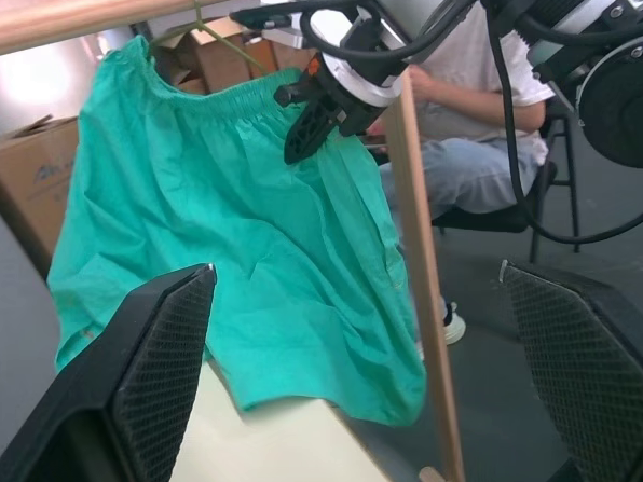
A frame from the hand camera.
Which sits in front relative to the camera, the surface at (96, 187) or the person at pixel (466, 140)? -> surface at (96, 187)
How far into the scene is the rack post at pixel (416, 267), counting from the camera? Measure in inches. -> 21.7
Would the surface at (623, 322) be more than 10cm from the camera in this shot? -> Nope.
